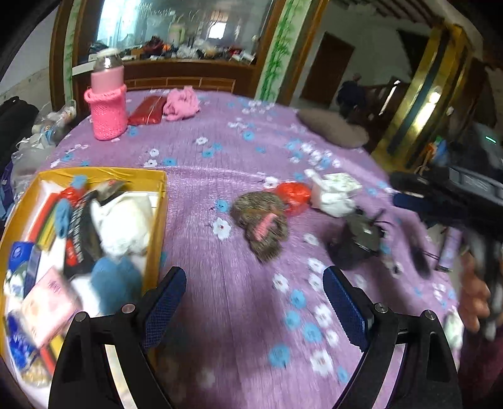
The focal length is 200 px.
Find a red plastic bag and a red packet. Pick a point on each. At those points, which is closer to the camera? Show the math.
Red plastic bag: at (294, 193), depth ≈ 25.9 cm
Red packet: at (149, 111), depth ≈ 35.6 cm
Depths: 25.9 < 35.6
Closer: red plastic bag
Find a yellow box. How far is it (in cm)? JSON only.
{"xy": [140, 179], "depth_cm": 20.7}
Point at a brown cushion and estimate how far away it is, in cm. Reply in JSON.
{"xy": [323, 122], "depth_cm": 49.7}
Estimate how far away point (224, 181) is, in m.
0.280
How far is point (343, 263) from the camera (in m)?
0.230
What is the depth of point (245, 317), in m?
0.167
